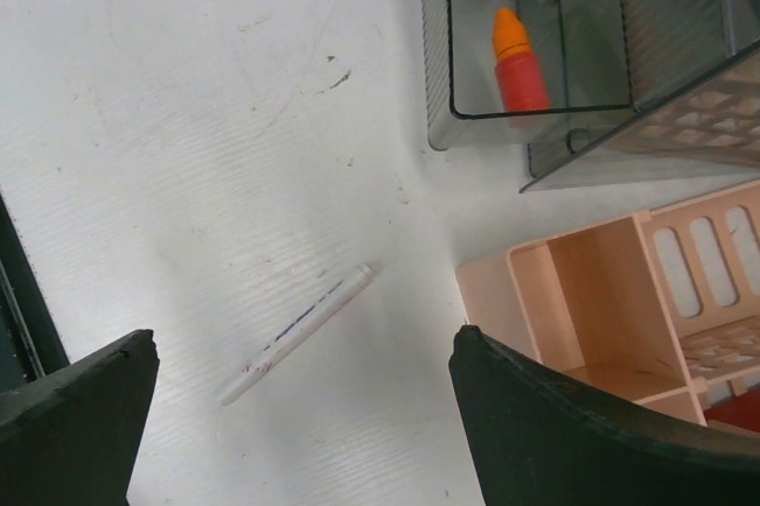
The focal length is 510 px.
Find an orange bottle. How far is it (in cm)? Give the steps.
Location: (518, 68)
Edge pixels: (496, 65), (534, 55)
Apparent size = √((534 − 496)² + (65 − 55)²) = 39 px
Physical size ≈ 1.8 cm
Depth = focal length × physical size ÷ apparent size = 510 × 1.8 ÷ 39 = 23.5 cm
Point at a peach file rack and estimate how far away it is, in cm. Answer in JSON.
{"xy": [625, 300], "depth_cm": 25.2}
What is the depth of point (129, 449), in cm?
12.6
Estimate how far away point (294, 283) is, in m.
0.319
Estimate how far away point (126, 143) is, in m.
0.327
